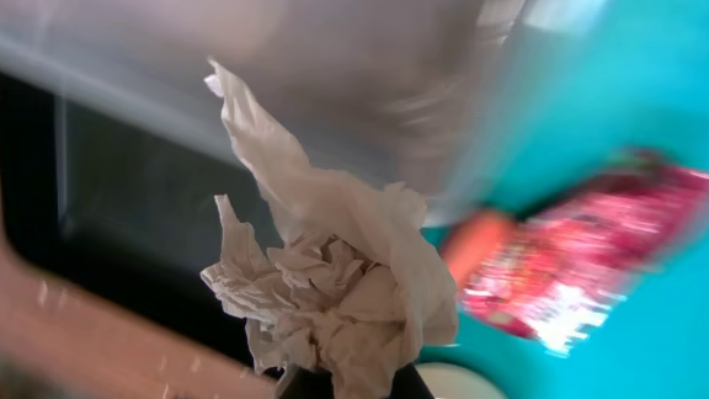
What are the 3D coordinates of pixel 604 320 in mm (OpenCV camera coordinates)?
(158, 77, 249)

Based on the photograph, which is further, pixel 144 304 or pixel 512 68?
pixel 144 304

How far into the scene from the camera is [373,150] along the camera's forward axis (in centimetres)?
24.7

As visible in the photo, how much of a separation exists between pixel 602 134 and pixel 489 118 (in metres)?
0.060

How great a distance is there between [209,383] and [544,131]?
0.350 m

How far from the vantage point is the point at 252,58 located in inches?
9.67

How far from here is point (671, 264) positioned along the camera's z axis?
0.743ft

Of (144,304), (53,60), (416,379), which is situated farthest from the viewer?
(144,304)

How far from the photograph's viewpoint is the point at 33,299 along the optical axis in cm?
38.6

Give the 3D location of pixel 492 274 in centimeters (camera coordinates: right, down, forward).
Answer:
(7.9, 4.3, 22.8)

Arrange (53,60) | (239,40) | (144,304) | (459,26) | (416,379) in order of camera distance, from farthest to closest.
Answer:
1. (144,304)
2. (53,60)
3. (239,40)
4. (459,26)
5. (416,379)

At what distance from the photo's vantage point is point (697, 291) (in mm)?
228

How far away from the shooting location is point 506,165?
0.230 metres

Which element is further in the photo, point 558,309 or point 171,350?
point 171,350

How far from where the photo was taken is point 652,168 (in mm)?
200

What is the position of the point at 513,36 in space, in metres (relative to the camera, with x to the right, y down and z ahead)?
(0.083, -0.085, 0.205)

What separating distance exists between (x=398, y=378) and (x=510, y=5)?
19.8 centimetres

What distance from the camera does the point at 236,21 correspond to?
0.240 metres

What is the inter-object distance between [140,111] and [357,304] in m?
0.261

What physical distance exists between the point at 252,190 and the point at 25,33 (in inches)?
7.71

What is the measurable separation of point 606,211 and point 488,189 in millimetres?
62

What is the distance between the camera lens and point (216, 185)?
285 mm

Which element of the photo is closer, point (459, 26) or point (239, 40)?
point (459, 26)
